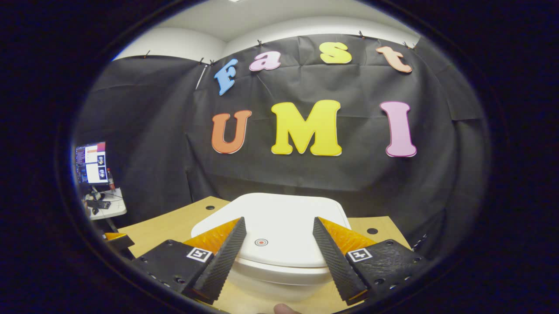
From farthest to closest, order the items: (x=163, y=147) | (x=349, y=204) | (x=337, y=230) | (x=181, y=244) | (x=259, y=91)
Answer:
(x=163, y=147) > (x=259, y=91) > (x=349, y=204) > (x=337, y=230) > (x=181, y=244)

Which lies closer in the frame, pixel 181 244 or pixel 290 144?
pixel 181 244

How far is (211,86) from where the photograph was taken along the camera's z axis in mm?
894

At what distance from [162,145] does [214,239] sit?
1164 mm

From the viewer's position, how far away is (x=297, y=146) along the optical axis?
66.6 cm

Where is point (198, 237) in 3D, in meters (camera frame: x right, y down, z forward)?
(-0.072, 0.075, 0.086)

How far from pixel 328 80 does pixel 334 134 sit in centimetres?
34.2

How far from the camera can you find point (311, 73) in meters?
0.608

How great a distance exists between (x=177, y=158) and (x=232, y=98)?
702 millimetres

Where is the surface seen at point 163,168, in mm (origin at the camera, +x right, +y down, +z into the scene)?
(-947, 67, 819)

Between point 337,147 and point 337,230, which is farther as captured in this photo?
point 337,147

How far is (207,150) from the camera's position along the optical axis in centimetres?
90.4

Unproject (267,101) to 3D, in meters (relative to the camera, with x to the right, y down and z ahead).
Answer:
(-0.080, -0.382, 0.709)

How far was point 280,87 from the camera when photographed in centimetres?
67.6

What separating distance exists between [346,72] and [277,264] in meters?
0.859

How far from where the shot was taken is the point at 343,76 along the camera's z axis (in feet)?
1.777

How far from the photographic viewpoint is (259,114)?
731 millimetres

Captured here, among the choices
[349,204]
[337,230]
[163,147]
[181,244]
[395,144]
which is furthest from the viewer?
[163,147]

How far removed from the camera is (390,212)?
51.5cm

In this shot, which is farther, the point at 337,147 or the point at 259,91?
the point at 259,91

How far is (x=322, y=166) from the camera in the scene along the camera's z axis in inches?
24.61

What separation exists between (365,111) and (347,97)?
121mm

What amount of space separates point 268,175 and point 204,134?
630mm
